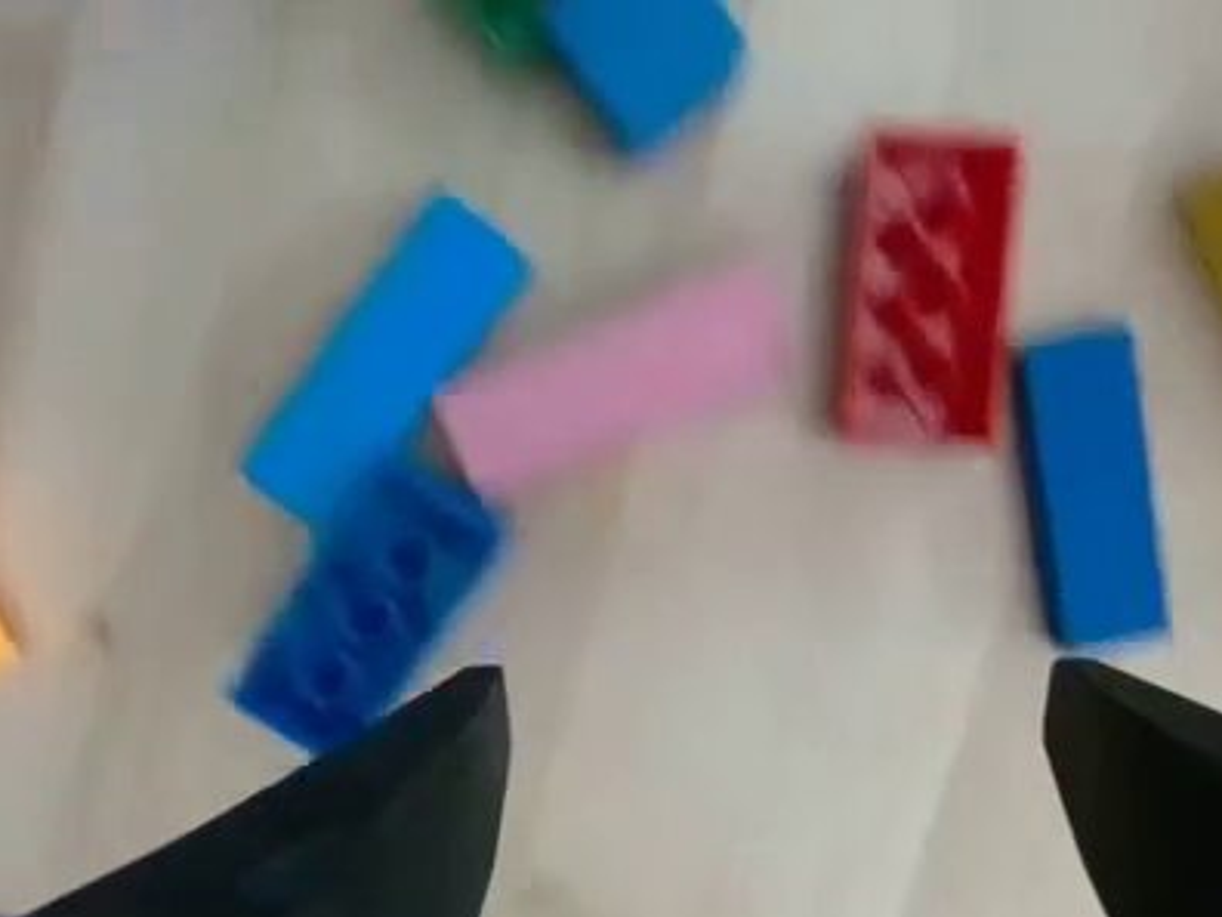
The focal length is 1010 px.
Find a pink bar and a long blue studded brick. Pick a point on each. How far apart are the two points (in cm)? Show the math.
Pink bar: pixel (683, 356), depth ~ 21.6 cm
Long blue studded brick: pixel (408, 544), depth ~ 21.5 cm
Offset across the image ~ 7.1 cm
Depth offset = 21.6 - 21.5 = 0.1 cm
Total distance = sqrt(offset across the image**2 + depth offset**2) = sqrt(7.1**2 + 0.1**2) = 7.1 cm
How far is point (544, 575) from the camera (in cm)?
23.5
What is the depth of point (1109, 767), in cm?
9.2
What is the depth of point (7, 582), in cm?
23.3
